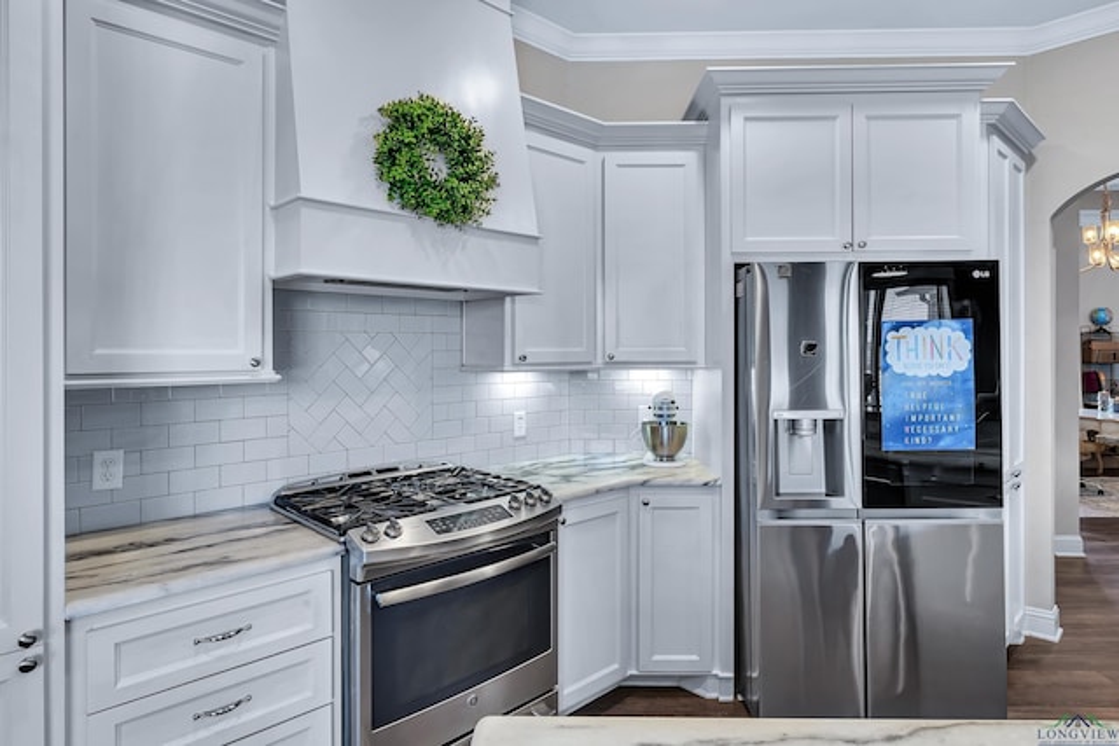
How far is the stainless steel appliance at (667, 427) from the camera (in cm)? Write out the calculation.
Edge pixels: (664, 391), (664, 462)
Physical size ≈ 32.3 cm
Apparent size = 462 - 391 = 71 px
Focal length ≈ 680 px
Distance from the camera = focal length × physical size / apparent size = 680 × 32.3 / 71 = 309.4 cm
